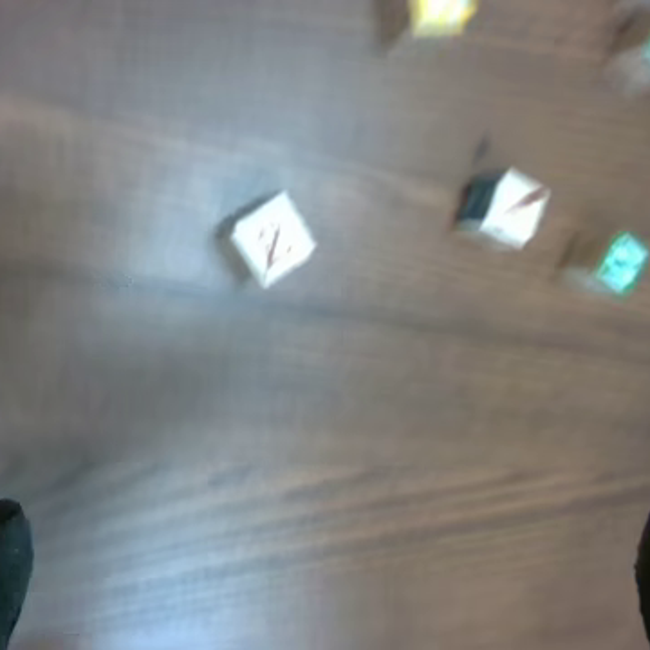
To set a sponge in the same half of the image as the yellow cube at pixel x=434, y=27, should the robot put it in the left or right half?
right

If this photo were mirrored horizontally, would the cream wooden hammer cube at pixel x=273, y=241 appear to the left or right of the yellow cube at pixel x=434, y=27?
right

